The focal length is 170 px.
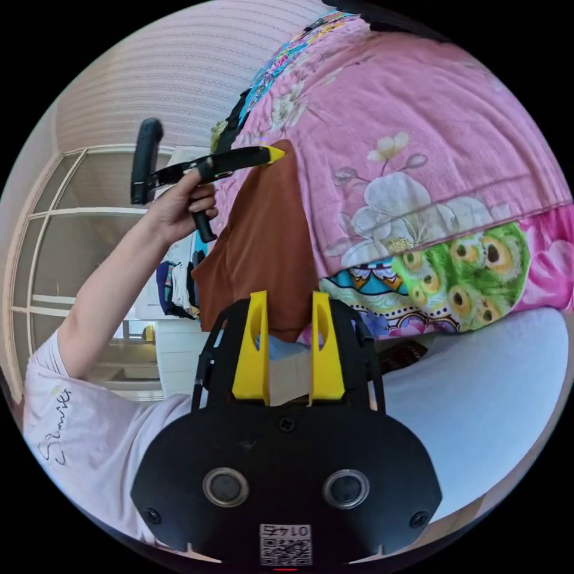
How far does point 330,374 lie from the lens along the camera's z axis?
0.065 m

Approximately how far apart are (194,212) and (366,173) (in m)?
0.234

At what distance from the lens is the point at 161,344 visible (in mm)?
1371

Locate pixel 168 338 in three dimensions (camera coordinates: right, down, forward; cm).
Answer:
(-123.4, 49.4, 144.0)

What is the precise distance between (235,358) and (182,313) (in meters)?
1.247

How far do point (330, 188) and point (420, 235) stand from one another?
11.9 centimetres

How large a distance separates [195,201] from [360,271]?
247 millimetres

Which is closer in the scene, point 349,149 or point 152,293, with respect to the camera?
point 349,149

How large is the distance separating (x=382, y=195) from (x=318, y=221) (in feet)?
0.276

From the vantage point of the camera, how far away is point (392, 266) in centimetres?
14.0

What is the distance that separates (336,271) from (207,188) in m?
0.218

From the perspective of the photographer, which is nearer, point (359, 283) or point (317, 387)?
point (317, 387)

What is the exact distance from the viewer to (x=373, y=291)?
16.0cm

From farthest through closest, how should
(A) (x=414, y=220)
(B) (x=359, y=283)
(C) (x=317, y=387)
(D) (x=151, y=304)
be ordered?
(D) (x=151, y=304) → (B) (x=359, y=283) → (A) (x=414, y=220) → (C) (x=317, y=387)

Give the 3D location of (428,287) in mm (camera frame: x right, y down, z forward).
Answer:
(128, -4, 118)

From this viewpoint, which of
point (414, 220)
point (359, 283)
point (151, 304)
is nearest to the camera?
point (414, 220)

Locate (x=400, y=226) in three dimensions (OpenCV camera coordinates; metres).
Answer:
(0.103, -0.059, 0.124)

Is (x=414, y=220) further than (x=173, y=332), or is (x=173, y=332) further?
(x=173, y=332)

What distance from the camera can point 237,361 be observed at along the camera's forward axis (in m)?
0.071

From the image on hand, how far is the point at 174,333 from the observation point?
1.499 metres

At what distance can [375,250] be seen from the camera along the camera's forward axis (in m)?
0.149

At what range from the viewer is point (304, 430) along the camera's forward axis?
1.63 inches

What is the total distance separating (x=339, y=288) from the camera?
192 millimetres
